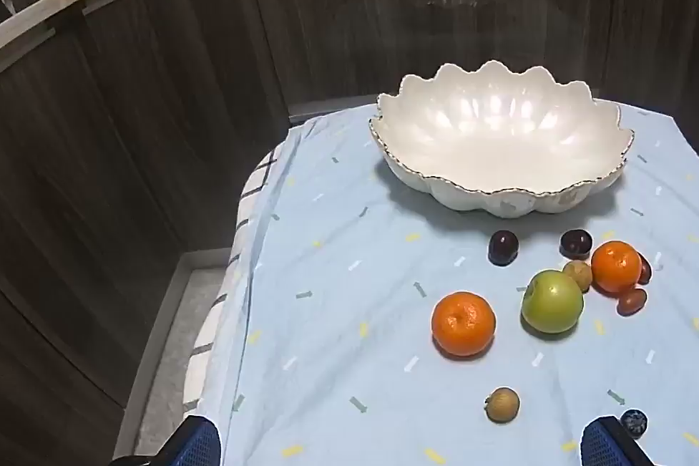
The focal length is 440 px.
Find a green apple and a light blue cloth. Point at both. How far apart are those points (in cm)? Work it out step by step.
Green apple: pixel (554, 303), depth ≈ 31.1 cm
Light blue cloth: pixel (368, 465), depth ≈ 28.3 cm
Difference in the image plane ≈ 17.4 cm
Depth difference = 31.1 − 28.3 = 2.8 cm
Distance = √(difference in the image plane² + depth difference²) = √(17.4² + 2.8²) = 17.6 cm
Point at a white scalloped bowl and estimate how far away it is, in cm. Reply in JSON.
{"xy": [495, 139], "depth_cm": 51.2}
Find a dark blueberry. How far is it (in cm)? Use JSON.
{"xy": [503, 245], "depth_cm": 38.0}
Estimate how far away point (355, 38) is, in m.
0.64
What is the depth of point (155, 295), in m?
0.91
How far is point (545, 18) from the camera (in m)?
0.60
